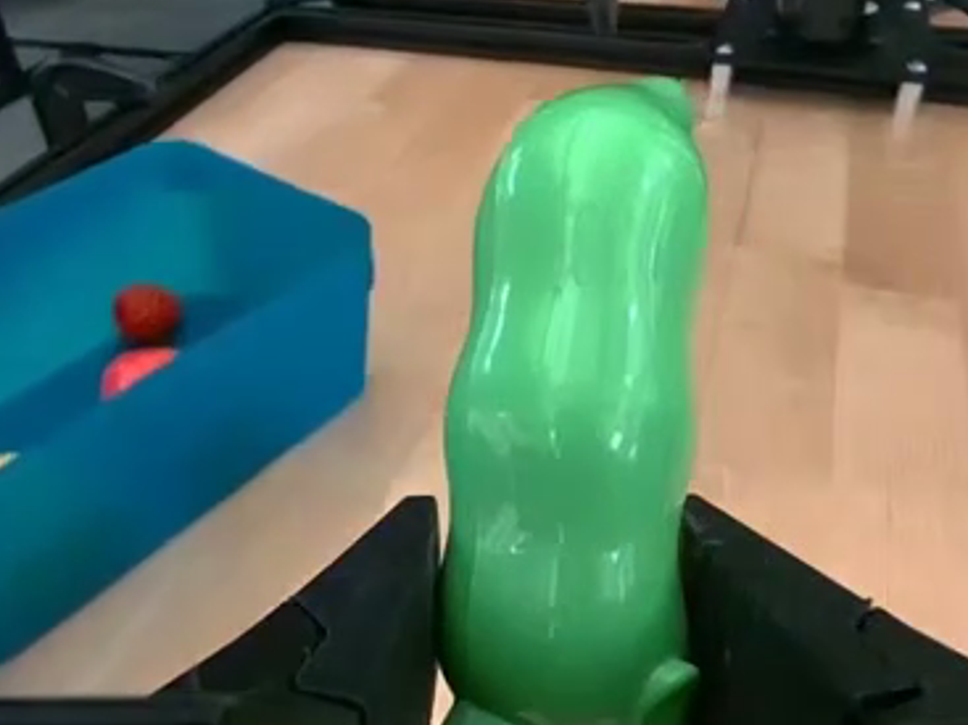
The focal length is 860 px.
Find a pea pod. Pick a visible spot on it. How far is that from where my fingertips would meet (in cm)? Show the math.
Where the fingertips would meet: pixel (556, 543), depth ≈ 11.0 cm
Pea pod: pixel (571, 423), depth ≈ 7.9 cm
Ahead = object depth - fingertip depth = 7.9 - 11.0 = -3.1 cm
Right of the fingertips ≈ -0.1 cm
Down from the fingertips ≈ -1.6 cm
Total distance = sqrt(ahead^2 + right^2 + down^2) = sqrt((-3.1)^2 + (-0.1)^2 + (-1.6)^2) = 3.5 cm
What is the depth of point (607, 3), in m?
0.236
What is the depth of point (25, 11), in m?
3.198
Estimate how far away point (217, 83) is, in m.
0.541
